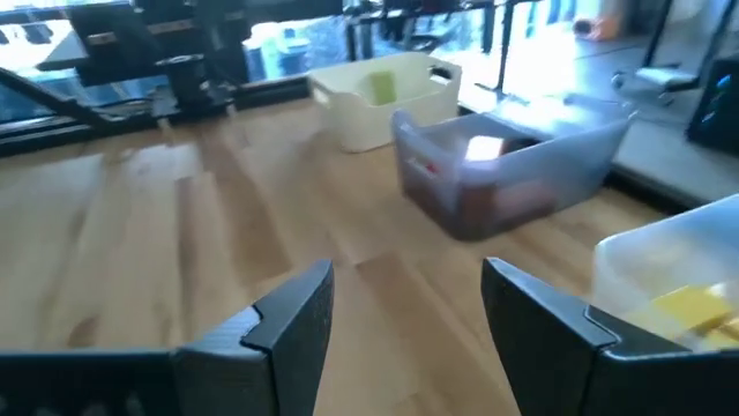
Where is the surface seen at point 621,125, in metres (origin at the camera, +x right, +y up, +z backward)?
(0.213, 0.072, -0.322)

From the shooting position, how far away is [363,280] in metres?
0.301

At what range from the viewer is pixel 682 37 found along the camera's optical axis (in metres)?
3.923

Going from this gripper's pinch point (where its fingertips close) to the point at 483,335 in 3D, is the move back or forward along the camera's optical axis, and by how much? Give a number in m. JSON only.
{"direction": "forward", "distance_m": 0.143}

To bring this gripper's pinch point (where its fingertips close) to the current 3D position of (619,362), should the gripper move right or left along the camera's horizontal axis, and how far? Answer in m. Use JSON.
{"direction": "right", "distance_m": 0.025}

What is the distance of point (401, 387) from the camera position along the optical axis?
0.733 ft

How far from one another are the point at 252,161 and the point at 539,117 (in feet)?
1.189

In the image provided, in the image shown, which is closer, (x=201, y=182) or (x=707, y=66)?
(x=201, y=182)

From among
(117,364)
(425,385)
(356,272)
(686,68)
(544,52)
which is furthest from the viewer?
(544,52)

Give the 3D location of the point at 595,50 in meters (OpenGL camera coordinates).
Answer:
(2.446, 1.770, -4.148)

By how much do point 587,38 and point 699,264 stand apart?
5209 mm

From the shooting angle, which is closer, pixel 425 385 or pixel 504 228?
pixel 425 385

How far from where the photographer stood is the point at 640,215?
13.50 inches

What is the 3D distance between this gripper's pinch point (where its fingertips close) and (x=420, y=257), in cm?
21.5

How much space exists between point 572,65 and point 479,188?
4.311 m

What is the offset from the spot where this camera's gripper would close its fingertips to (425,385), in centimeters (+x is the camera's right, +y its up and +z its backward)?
(1.9, -8.8, -11.5)

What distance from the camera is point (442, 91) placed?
0.500 metres

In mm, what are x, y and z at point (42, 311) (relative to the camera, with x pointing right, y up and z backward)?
(-257, -79, -285)

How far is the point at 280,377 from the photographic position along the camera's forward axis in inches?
2.48

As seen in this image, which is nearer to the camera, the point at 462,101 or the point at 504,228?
the point at 504,228

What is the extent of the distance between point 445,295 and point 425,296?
0.049 ft

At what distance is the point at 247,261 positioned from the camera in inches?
12.75

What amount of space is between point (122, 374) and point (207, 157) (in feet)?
1.711

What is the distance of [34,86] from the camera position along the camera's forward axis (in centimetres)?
52.5

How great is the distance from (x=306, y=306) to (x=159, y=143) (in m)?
0.583

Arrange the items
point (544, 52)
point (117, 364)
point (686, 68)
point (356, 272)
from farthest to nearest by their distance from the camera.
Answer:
point (544, 52), point (686, 68), point (356, 272), point (117, 364)

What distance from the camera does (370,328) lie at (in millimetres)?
261
